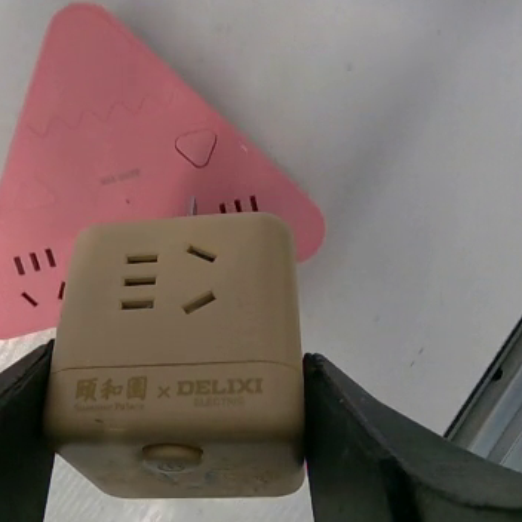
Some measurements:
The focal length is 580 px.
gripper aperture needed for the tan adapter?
roughly 2.1 inches
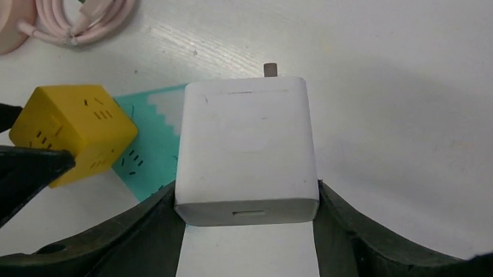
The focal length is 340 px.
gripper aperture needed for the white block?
roughly 2.1 inches
